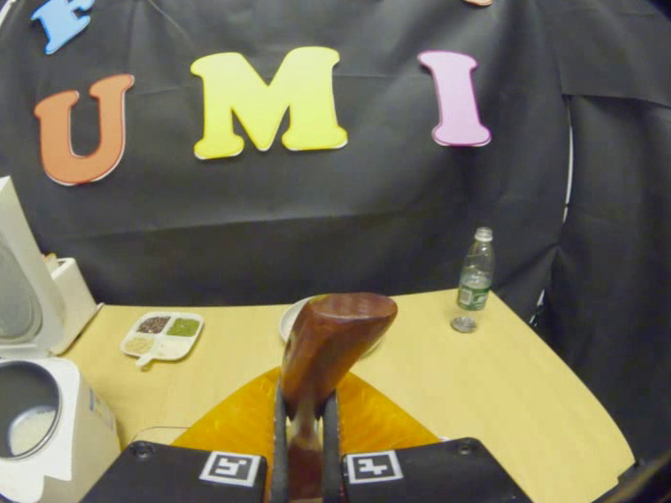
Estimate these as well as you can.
In this picture, how far from the camera is pixel (196, 320)?
Answer:
0.587 meters
Pixel (196, 97) and pixel (260, 233): distance?
Answer:
0.402 meters
From this vantage point, how far off is pixel (272, 151)?
Answer:
0.656 meters
Depth estimate for pixel (483, 153), please.
Answer:
0.733 meters
Determine whether pixel (260, 233) is positioned farther from the camera than pixel (394, 390). (yes/no)
Answer:
yes
Is pixel (196, 97) less than 0.8 meters away from where the picture was taken? (yes/no)
Answer:
yes
How far is pixel (237, 183) from me, looking through this camera?
Answer:
0.661 meters
